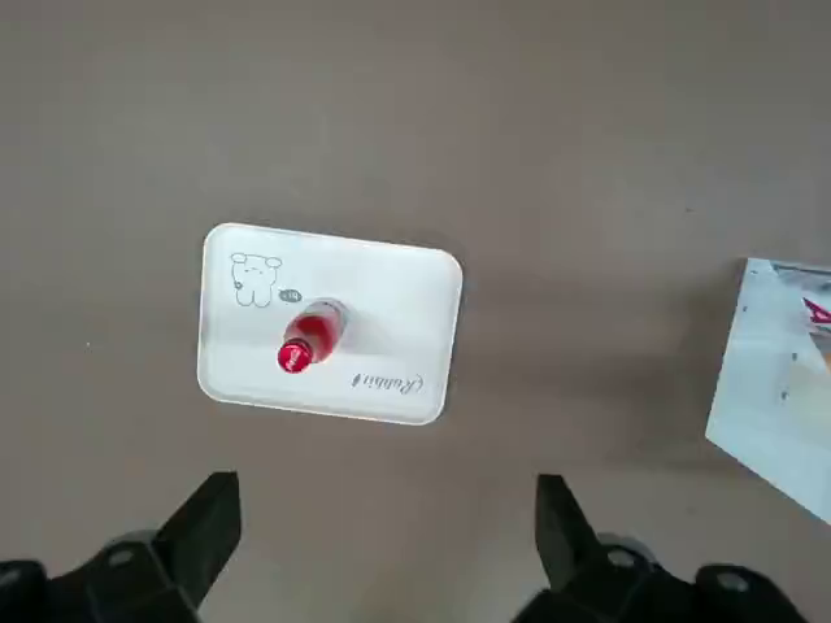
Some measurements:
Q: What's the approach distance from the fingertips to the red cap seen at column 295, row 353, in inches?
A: Approx. 11.1 inches.
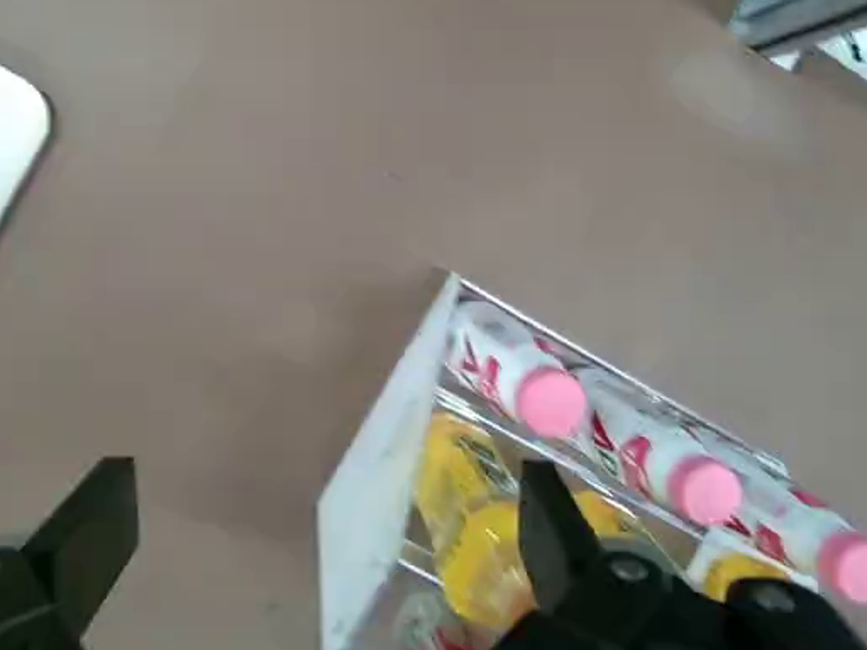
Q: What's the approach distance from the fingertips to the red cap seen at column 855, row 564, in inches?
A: Approx. 9.3 inches.
